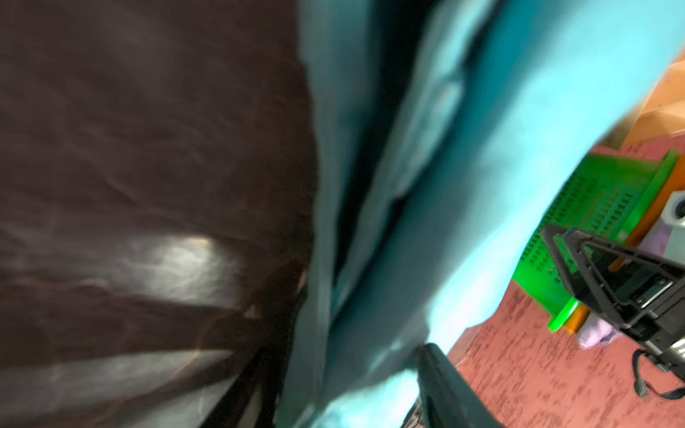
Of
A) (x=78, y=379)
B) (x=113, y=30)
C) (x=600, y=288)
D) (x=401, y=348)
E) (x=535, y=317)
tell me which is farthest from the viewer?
(x=535, y=317)

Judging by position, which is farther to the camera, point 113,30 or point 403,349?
point 403,349

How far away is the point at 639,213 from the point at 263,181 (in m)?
0.426

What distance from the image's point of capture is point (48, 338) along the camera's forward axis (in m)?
0.054

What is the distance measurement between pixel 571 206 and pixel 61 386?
0.483 meters

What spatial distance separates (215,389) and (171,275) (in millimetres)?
50

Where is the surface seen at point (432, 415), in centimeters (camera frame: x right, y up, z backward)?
(2.8, -5.7, -8.5)

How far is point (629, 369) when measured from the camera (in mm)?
596

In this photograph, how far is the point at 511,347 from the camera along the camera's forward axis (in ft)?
2.370

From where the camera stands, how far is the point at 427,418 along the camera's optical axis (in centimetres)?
8.8

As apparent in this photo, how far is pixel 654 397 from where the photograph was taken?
0.569 m

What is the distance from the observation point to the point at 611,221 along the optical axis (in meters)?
0.323

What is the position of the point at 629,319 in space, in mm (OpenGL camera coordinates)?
(247, -85, -231)

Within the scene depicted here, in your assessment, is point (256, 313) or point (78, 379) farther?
point (256, 313)

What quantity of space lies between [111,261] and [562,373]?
0.902 meters

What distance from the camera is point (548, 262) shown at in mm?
376

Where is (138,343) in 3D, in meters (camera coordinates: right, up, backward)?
(-0.049, -0.029, -0.067)

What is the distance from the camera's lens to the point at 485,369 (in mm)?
744

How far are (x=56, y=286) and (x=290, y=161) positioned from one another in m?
0.050

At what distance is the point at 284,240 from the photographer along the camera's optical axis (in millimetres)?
83

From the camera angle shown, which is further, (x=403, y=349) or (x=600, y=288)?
(x=600, y=288)

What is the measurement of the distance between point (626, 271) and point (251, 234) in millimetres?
349

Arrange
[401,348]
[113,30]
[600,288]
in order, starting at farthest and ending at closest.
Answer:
[600,288], [401,348], [113,30]
